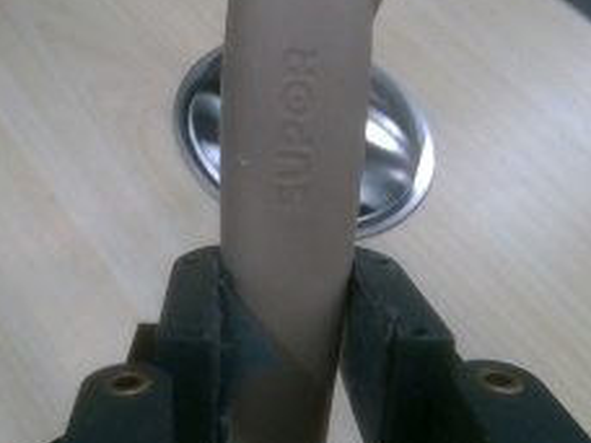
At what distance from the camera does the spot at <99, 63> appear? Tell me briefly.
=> 31.8 cm.
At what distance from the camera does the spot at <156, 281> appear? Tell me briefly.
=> 25.5 cm.
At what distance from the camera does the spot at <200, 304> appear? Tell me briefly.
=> 8.0 cm.
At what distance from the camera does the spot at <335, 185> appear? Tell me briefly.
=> 8.4 cm.
